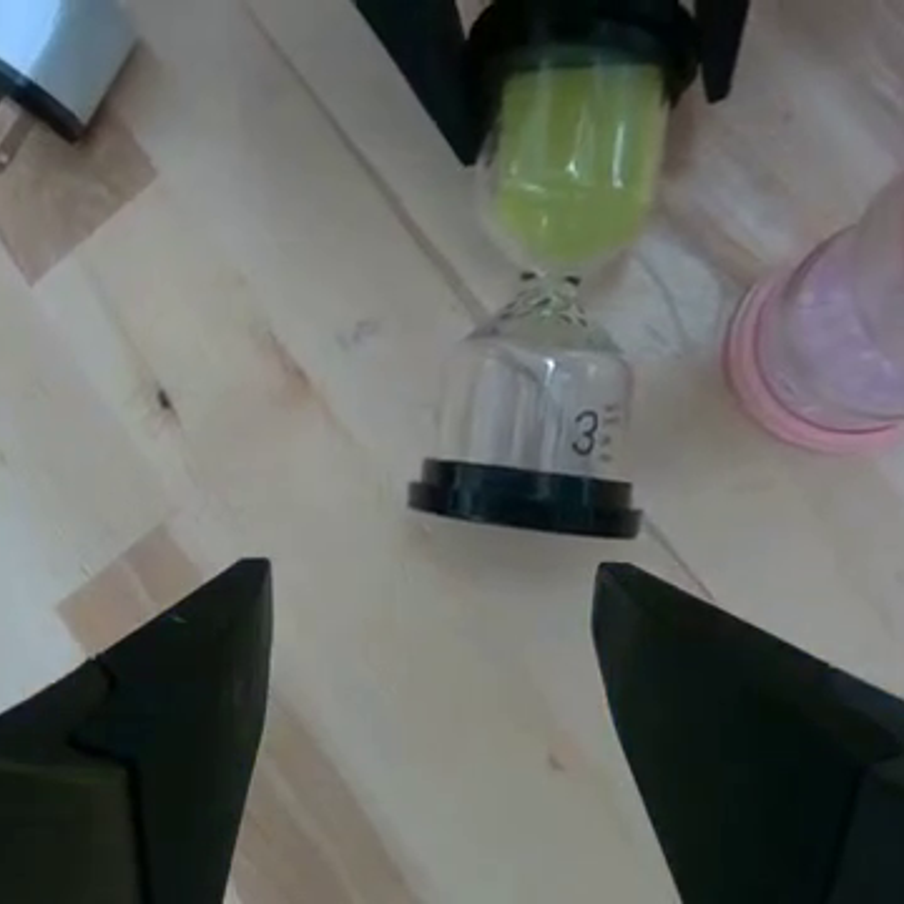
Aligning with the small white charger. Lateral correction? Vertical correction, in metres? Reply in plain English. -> Needs 0.084 m to the left and 0.078 m up to point at the small white charger.
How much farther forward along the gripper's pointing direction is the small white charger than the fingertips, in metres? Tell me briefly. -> 0.115 m ahead.
